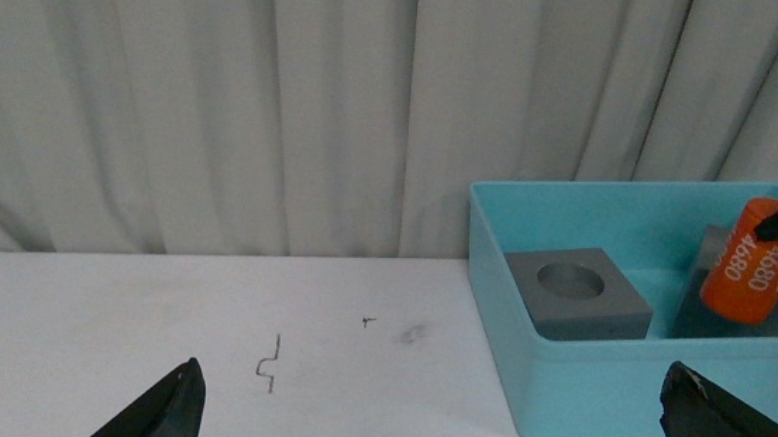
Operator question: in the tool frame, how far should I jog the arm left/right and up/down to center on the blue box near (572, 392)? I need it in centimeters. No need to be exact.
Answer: The in-plane displacement from the gripper axis to the blue box near (572, 392) amounts to 12 centimeters right and 19 centimeters down.
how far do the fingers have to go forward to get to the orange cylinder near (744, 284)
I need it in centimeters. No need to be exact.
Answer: I'd say 25 centimeters.
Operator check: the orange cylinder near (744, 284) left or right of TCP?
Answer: Right, as far as I can tell.
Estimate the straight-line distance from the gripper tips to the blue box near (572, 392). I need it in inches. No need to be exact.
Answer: 12 inches away.
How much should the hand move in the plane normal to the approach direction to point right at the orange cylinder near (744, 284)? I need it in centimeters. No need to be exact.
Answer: It's 26 centimeters right and 15 centimeters down in the gripper's frame.
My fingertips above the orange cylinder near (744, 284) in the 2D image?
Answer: No.
